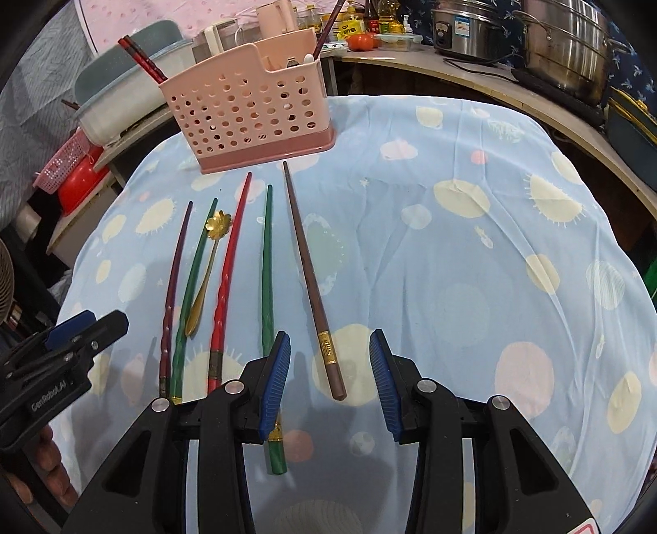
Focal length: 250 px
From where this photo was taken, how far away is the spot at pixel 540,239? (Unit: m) approximately 0.154 m
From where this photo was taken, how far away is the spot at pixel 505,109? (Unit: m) approximately 0.256 m
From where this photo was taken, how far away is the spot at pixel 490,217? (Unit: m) approximately 0.174 m
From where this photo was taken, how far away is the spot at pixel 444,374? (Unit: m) approximately 0.125 m
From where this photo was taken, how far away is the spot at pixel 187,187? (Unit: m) approximately 0.283 m
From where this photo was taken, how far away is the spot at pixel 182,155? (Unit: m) approximately 0.345 m
